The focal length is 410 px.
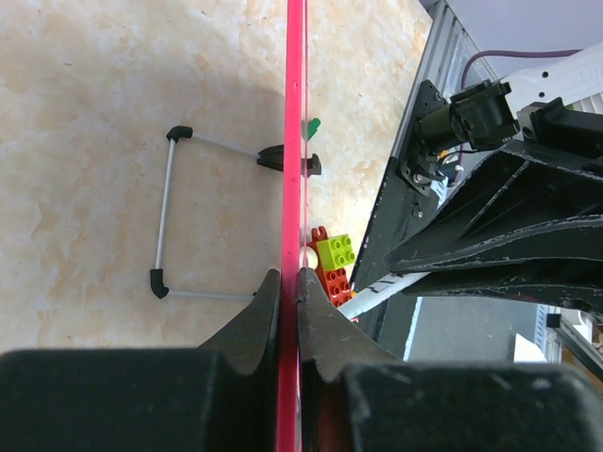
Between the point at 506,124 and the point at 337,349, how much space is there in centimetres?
51.9

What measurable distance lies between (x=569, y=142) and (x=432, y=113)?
1.494 ft

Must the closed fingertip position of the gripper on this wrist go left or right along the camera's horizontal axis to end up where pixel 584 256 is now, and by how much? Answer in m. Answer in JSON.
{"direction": "right", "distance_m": 0.106}

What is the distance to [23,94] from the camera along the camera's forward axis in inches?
11.85

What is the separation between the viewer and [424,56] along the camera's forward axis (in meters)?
0.689

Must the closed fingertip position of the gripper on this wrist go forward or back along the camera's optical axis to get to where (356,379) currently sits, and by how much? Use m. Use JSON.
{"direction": "back", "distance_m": 0.117}

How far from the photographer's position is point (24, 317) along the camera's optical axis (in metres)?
0.281

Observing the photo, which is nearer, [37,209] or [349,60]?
[37,209]

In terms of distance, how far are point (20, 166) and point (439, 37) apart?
696mm

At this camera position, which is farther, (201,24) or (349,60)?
(349,60)

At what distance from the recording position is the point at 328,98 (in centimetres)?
52.1

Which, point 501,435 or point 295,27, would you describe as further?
point 295,27

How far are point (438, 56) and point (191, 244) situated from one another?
582mm

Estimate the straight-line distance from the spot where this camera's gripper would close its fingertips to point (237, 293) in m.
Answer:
0.254

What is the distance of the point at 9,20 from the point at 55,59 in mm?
39

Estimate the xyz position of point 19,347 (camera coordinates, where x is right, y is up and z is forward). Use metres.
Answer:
(-0.197, -0.085, 0.276)

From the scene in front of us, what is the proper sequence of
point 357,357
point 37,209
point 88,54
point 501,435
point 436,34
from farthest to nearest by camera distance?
point 436,34 → point 88,54 → point 37,209 → point 357,357 → point 501,435

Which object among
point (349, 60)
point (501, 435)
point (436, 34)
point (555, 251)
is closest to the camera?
point (501, 435)

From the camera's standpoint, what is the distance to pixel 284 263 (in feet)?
0.459

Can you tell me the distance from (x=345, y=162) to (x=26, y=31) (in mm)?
351

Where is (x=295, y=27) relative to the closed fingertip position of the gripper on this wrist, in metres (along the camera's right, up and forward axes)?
(0.001, 0.098, 0.012)

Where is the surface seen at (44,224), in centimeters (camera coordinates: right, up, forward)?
(-19.2, 0.1, 29.7)

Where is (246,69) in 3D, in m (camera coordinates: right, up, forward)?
(-0.060, 0.171, 0.442)

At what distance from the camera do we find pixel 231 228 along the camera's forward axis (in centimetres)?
39.9

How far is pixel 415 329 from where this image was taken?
55.0 cm

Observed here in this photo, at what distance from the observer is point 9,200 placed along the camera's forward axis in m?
0.285

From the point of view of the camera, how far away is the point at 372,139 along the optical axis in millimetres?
565
